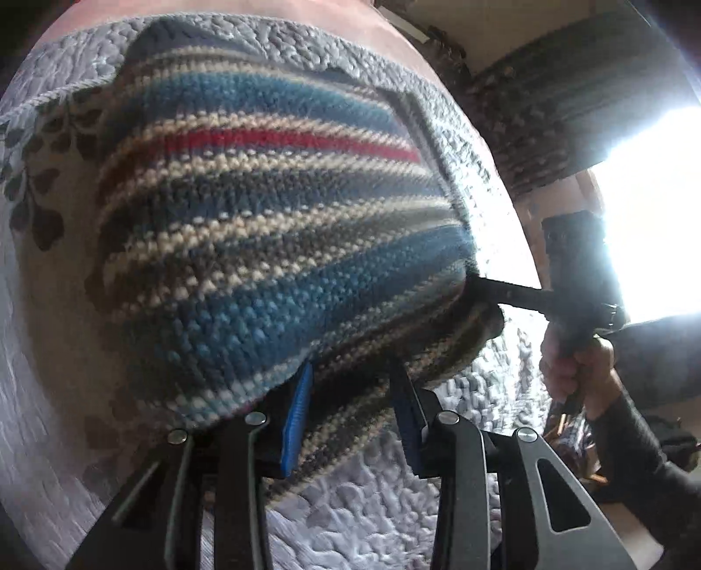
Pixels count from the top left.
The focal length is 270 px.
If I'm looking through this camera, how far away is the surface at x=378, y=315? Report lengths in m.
Roughly 0.123m.
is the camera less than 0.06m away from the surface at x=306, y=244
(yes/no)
No.
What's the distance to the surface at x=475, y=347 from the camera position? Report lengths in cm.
Roughly 17.5cm.
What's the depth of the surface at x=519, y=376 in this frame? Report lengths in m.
Roughly 0.335m.
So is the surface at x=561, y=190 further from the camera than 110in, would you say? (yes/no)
No.
